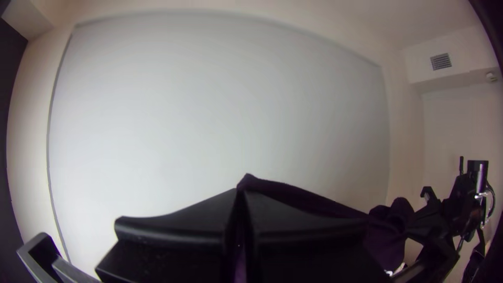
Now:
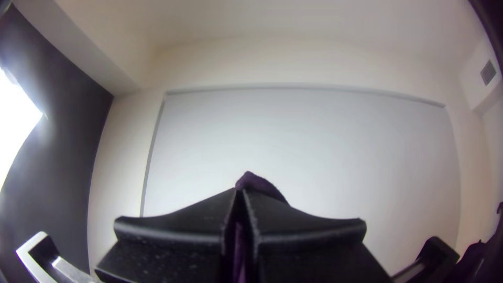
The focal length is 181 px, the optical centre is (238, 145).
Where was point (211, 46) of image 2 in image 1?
out of view
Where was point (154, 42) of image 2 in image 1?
out of view
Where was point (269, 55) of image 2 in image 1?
out of view
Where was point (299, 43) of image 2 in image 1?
out of view
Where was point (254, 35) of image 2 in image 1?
out of view
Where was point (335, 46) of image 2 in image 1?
out of view
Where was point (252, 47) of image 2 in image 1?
out of view
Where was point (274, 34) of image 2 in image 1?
out of view
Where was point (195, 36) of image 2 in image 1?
out of view
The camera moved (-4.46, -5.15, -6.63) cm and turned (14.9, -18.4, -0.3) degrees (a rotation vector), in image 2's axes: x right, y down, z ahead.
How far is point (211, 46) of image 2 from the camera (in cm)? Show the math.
In image 1: out of view, so can't triangulate
Estimated depth ~ 100.4 cm
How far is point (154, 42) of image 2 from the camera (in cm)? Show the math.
In image 1: out of view, so can't triangulate
Estimated depth ~ 98.5 cm
